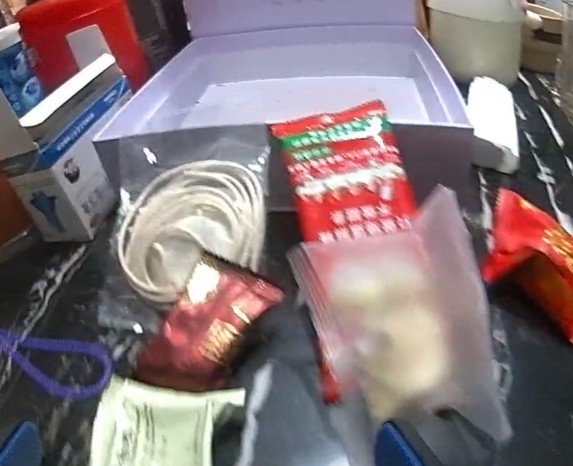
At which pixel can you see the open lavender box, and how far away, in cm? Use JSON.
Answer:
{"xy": [284, 104], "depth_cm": 36.4}

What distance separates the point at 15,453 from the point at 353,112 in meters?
0.200

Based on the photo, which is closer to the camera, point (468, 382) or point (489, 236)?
point (468, 382)

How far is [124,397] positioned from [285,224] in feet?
0.433

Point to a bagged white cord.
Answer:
(197, 218)

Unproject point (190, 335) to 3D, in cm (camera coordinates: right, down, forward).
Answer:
(-3.9, 4.2, 16.6)

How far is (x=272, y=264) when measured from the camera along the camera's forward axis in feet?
0.721

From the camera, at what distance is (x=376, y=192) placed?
0.185 meters

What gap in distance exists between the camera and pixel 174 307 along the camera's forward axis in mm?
176

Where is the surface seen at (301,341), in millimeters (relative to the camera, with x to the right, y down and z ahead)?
(7, 47, 181)

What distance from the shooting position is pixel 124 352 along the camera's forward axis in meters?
0.184

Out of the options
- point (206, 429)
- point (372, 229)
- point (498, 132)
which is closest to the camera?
point (206, 429)

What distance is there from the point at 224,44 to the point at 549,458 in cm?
41.9

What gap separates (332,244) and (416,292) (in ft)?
0.120

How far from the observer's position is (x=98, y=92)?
0.854 ft

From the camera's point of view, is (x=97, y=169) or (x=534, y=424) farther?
(x=97, y=169)

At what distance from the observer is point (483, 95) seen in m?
0.315

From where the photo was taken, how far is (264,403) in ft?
0.523

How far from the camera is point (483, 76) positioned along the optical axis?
35.7 centimetres
